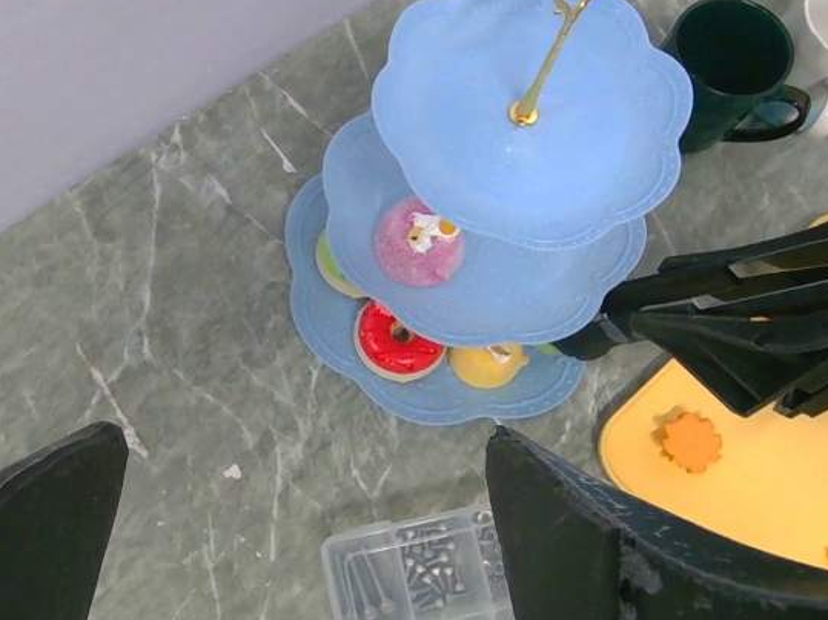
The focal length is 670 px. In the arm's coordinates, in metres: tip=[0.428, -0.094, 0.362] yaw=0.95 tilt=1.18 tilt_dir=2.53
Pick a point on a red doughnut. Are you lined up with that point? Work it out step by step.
Red doughnut: pixel (400, 355)
Where the gripper would land if lowered straight down: (323, 523)
Offset right in the picture ~ 0.055 m
Offset up in the picture ~ 0.117 m
Picture right, in the arm's axes = (cos(yaw), sin(yaw)) = (cos(0.95), sin(0.95)) = (0.582, 0.813)
Picture up, in the arm's axes = (-sin(yaw), cos(yaw)) = (-0.813, 0.582)
Move = offset right * picture right + offset up * picture up = 0.055 * (0.582, 0.813) + 0.117 * (-0.813, 0.582) = (-0.063, 0.113) m
New position = tip + move = (0.428, -0.094) + (-0.063, 0.113) = (0.365, 0.019) m
Distance to move = sqrt((-0.063)**2 + 0.113**2) = 0.129 m
Lined up (within 0.02 m)? 0.129 >= 0.02, so no
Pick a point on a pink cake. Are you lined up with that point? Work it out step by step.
Pink cake: pixel (418, 261)
Where the gripper would land if lowered straight down: (323, 523)
Offset right in the picture ~ 0.057 m
Offset up in the picture ~ 0.144 m
Picture right, in the arm's axes = (cos(yaw), sin(yaw)) = (cos(0.95), sin(0.95)) = (0.582, 0.813)
Picture up, in the arm's axes = (-sin(yaw), cos(yaw)) = (-0.813, 0.582)
Move = offset right * picture right + offset up * picture up = 0.057 * (0.582, 0.813) + 0.144 * (-0.813, 0.582) = (-0.084, 0.130) m
New position = tip + move = (0.428, -0.094) + (-0.084, 0.130) = (0.344, 0.036) m
Distance to move = sqrt((-0.084)**2 + 0.130**2) = 0.155 m
Lined up (within 0.02 m)? 0.155 >= 0.02, so no
